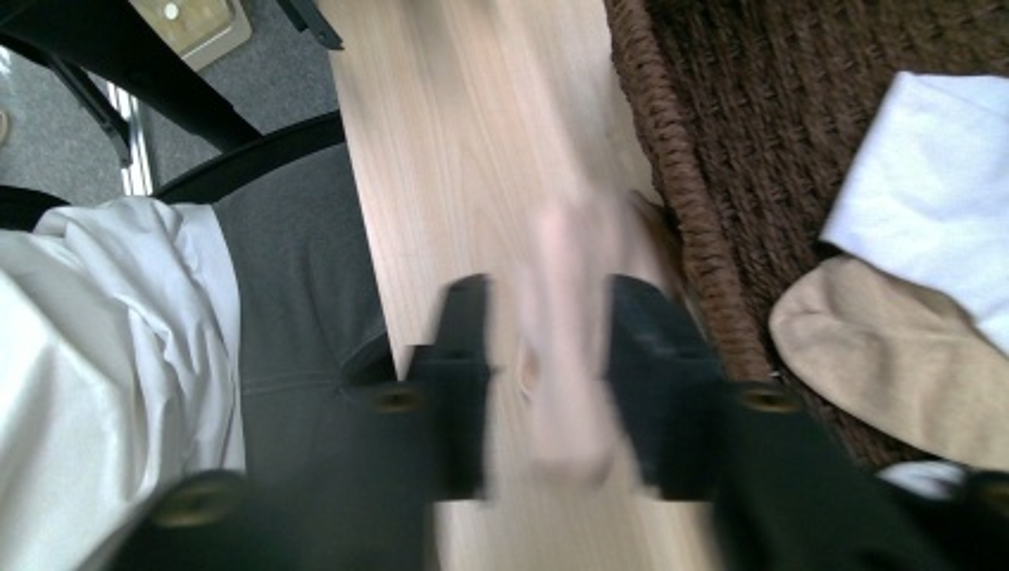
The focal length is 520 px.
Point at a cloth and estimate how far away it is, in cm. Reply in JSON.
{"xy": [881, 343], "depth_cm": 21.5}
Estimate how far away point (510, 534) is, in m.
0.262
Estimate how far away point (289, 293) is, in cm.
40.5
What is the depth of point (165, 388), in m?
0.330
